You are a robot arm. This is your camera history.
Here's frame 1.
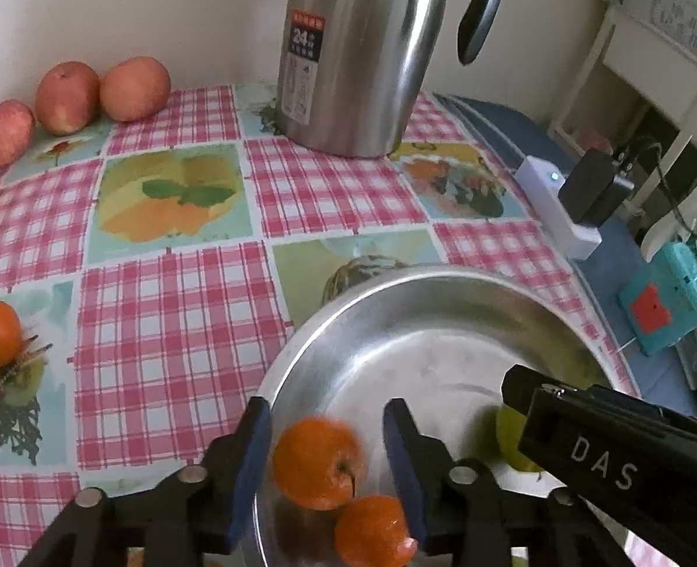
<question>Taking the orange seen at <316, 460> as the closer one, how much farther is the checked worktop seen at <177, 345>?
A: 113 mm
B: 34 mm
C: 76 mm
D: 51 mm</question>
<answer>C</answer>
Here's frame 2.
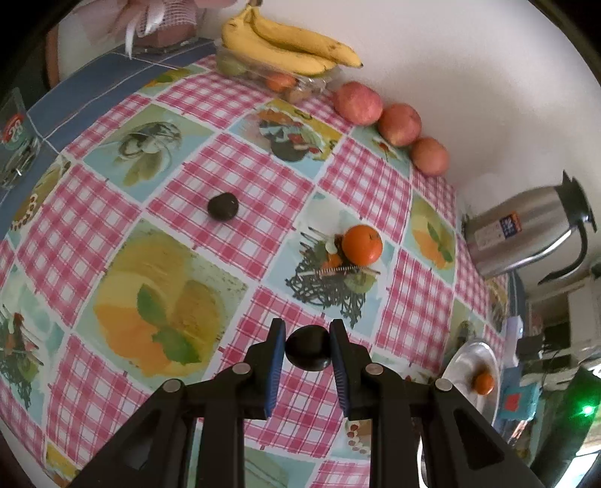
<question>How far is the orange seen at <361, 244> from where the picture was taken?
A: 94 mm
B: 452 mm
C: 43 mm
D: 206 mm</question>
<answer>D</answer>
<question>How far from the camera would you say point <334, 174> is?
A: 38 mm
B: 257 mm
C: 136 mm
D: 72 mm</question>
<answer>B</answer>
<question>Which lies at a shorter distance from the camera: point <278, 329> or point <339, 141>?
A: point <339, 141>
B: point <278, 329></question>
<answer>B</answer>
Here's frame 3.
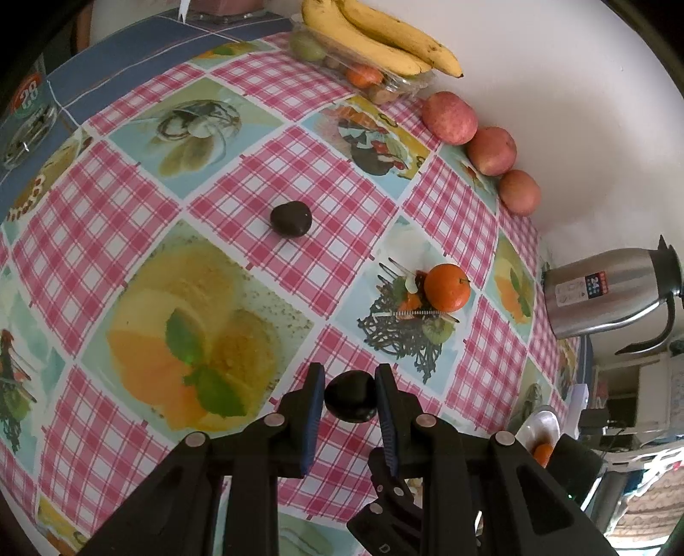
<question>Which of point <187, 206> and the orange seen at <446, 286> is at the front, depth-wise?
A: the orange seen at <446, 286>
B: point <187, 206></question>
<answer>B</answer>
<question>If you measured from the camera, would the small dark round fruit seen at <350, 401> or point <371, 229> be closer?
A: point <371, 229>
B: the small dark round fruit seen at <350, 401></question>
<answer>B</answer>
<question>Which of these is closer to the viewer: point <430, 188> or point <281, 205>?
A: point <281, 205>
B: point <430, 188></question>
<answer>A</answer>
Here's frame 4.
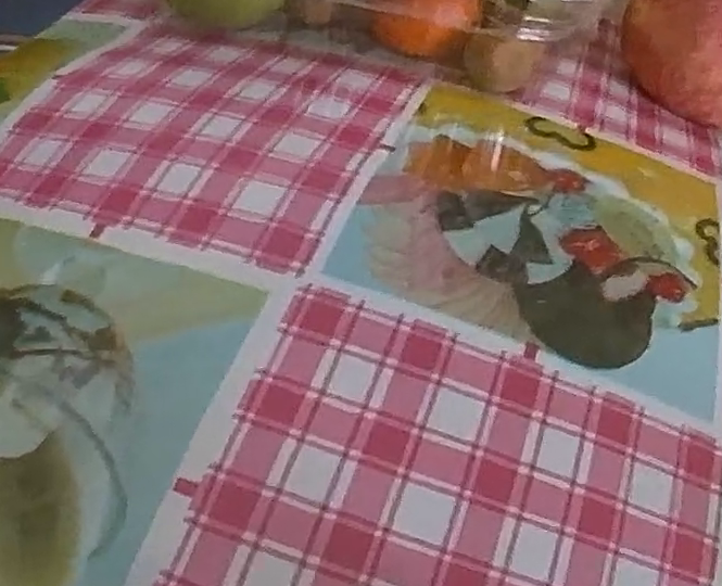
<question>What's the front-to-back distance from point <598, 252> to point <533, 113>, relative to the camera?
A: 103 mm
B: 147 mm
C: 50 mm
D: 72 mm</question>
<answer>C</answer>
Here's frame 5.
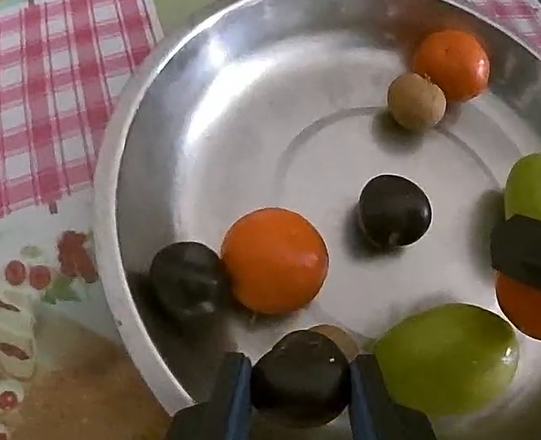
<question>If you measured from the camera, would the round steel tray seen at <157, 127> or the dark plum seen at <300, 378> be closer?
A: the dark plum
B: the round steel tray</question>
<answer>A</answer>
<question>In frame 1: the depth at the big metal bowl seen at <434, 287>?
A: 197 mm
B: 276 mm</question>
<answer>A</answer>
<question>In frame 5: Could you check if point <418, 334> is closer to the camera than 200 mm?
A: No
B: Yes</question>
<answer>B</answer>
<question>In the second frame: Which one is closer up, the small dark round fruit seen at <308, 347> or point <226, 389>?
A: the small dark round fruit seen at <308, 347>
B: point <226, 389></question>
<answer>B</answer>
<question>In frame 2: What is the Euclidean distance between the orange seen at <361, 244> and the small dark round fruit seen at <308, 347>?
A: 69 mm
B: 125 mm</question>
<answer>B</answer>
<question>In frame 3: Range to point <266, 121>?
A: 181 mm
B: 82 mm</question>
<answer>A</answer>
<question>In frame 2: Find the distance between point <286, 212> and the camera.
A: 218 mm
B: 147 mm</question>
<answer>A</answer>
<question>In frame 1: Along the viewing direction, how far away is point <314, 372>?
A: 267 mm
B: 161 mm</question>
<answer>B</answer>
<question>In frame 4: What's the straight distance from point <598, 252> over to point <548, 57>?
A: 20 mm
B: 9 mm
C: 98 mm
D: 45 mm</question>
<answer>C</answer>
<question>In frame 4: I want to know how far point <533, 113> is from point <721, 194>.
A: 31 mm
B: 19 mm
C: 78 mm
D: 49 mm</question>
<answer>C</answer>
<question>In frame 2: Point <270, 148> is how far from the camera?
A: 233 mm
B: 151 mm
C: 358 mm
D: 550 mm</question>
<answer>A</answer>
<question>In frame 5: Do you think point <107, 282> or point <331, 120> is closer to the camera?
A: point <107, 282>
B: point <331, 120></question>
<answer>A</answer>
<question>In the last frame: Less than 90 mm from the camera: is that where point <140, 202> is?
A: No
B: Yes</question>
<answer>A</answer>
